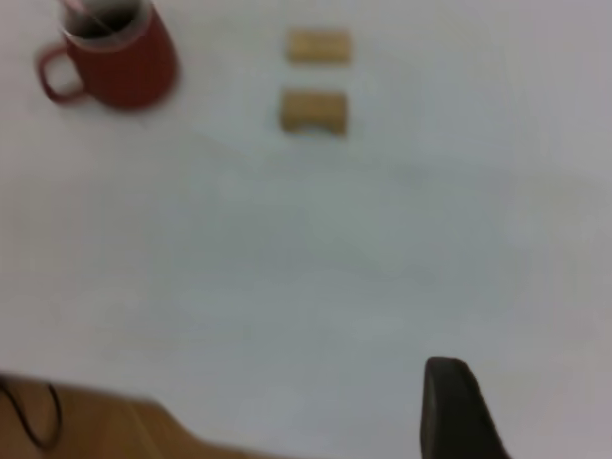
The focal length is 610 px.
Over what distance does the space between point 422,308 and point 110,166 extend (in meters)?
0.306

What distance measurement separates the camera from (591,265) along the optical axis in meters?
0.502

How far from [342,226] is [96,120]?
10.12 inches

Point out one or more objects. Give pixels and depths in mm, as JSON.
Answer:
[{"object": "cup", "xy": [122, 59], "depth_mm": 525}]

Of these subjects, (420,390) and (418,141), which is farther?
(418,141)

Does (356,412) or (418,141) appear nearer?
(356,412)

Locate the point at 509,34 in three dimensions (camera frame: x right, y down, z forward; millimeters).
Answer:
(201, -193, 608)

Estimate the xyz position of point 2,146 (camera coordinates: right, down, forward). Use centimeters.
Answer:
(-28.3, -7.7, 57.1)

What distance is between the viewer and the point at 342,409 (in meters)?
0.460

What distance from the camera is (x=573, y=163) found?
0.544 m

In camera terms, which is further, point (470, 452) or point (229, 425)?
point (229, 425)

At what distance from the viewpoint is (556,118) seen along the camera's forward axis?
1.853ft

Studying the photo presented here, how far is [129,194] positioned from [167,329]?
133 mm

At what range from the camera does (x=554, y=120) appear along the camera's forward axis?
1.850 feet

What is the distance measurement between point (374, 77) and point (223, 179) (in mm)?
179

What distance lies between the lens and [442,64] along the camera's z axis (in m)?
0.595

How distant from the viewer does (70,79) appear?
0.599m

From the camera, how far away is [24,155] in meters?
0.566
